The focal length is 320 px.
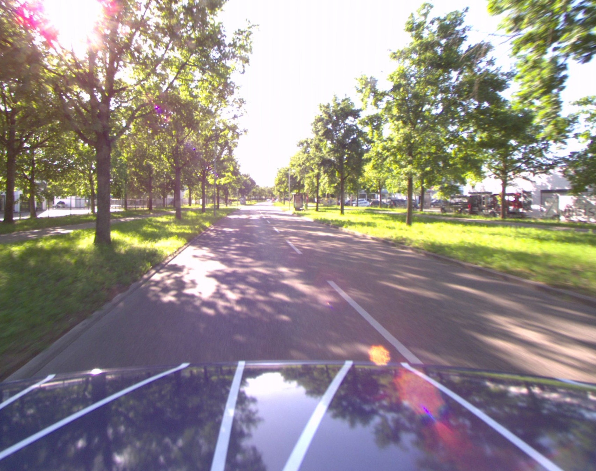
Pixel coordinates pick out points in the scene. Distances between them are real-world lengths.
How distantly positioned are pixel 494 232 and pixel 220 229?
41.6 ft

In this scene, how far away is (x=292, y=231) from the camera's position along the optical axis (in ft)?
54.1

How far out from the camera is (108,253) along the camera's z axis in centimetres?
858

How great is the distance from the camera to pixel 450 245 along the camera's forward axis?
36.9ft

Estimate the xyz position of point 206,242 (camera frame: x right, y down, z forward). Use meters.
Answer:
(-3.68, 0.31, 12.14)

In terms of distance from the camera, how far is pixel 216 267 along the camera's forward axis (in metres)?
7.78

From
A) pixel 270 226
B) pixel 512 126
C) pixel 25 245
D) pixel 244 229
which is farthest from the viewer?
pixel 270 226

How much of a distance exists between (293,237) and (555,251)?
26.3ft

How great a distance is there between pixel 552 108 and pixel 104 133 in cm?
1148

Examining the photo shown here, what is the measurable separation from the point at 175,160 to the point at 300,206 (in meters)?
26.1

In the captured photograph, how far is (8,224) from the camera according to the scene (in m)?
13.7

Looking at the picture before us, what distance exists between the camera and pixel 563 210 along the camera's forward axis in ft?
82.4

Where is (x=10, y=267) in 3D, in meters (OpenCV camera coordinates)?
(-6.61, 0.79, 6.34)

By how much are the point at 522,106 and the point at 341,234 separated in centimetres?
889

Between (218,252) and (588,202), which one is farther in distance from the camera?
(588,202)

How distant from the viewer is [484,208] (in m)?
32.8

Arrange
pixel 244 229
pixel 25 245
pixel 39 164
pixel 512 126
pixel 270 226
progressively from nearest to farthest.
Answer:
pixel 25 245
pixel 512 126
pixel 244 229
pixel 270 226
pixel 39 164

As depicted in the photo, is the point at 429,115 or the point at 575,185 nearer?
the point at 429,115

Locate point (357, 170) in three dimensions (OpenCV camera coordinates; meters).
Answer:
(4.36, -5.15, 25.64)

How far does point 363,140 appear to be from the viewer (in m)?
26.5

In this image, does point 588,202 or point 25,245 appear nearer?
point 25,245

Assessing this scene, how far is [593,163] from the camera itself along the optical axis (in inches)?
836

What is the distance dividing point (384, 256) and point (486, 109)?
892cm
